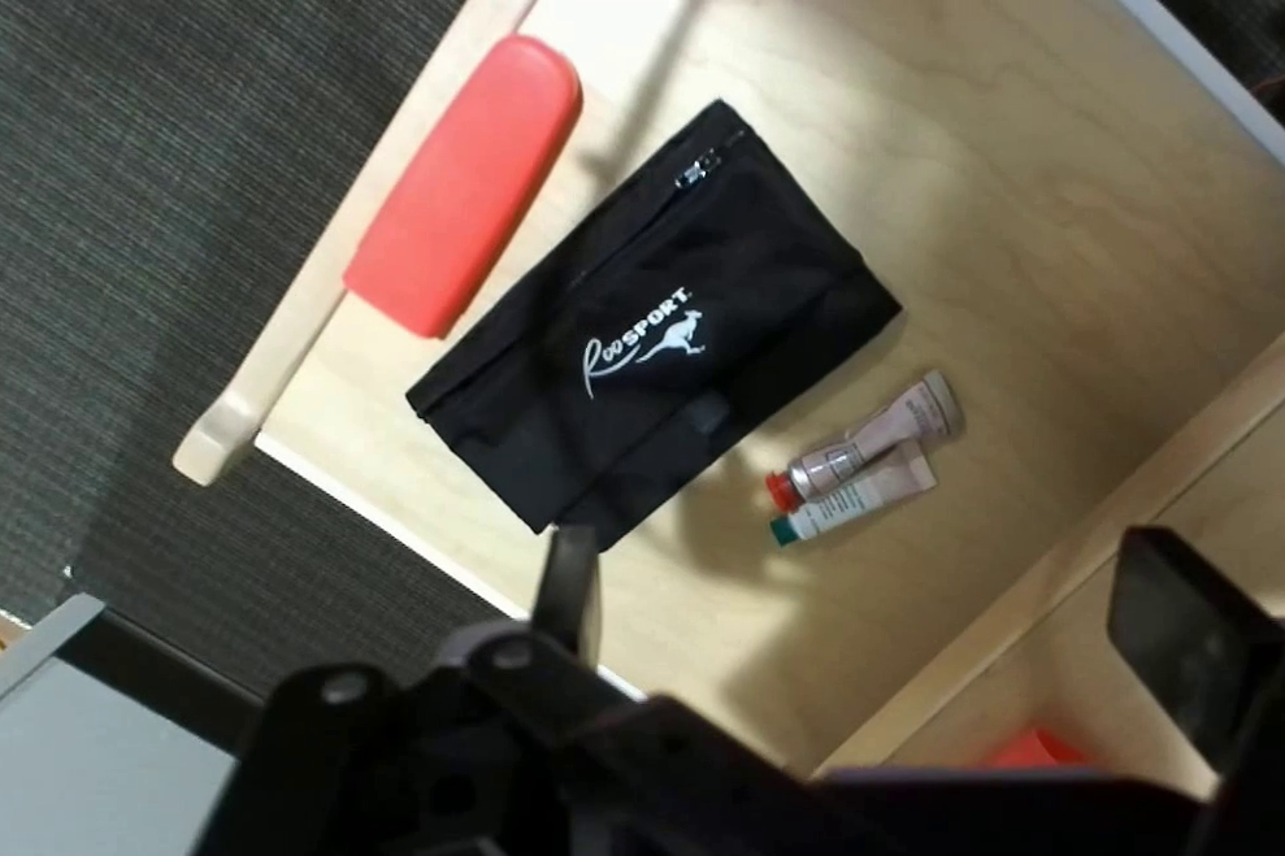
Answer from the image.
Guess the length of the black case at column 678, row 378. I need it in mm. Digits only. 167
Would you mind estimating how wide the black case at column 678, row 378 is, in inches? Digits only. 4.1
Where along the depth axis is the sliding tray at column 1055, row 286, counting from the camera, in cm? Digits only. 35.6
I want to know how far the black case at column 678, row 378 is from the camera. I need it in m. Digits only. 0.371
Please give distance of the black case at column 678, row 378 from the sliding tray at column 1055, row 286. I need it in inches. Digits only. 5.7
